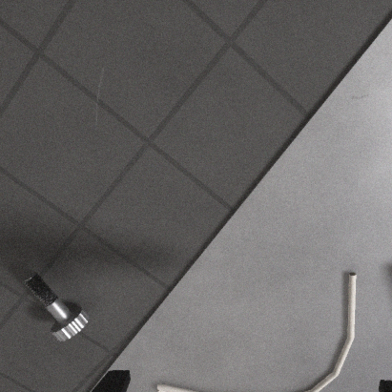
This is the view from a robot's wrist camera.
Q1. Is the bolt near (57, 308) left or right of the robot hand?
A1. I'd say left.

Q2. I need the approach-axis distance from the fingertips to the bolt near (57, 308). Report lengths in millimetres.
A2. About 59 millimetres, forward only.

